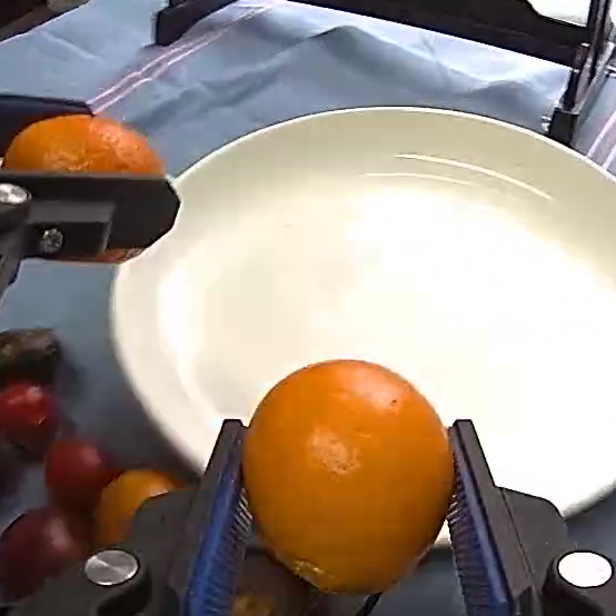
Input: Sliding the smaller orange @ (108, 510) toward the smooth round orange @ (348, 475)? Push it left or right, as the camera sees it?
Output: right
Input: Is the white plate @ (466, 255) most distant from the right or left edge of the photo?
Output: left
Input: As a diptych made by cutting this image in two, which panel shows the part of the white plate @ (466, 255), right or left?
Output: right
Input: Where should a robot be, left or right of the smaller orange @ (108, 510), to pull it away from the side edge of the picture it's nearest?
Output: right
